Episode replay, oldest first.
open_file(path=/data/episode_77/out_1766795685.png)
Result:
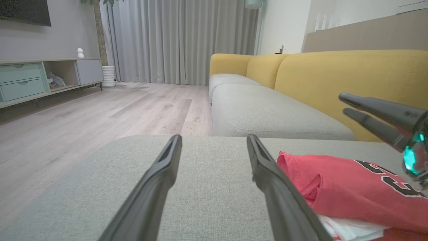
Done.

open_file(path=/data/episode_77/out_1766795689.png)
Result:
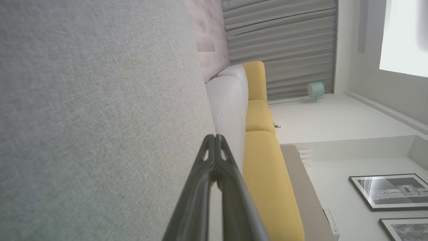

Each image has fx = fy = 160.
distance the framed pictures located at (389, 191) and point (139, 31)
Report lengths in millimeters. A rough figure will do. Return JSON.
{"result_mm": 2138}
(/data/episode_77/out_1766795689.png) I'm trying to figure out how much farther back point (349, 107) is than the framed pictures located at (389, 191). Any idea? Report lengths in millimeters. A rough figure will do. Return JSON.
{"result_mm": 1216}
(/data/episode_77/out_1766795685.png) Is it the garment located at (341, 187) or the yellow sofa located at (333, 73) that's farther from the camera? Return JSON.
{"result": "yellow sofa"}
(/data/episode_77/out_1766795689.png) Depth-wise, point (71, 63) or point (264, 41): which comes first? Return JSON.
{"result": "point (71, 63)"}
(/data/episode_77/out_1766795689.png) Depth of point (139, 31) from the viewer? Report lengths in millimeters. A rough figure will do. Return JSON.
{"result_mm": 183}
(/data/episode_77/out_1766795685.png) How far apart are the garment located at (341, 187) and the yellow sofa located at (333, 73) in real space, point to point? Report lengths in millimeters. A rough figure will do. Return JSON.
{"result_mm": 884}
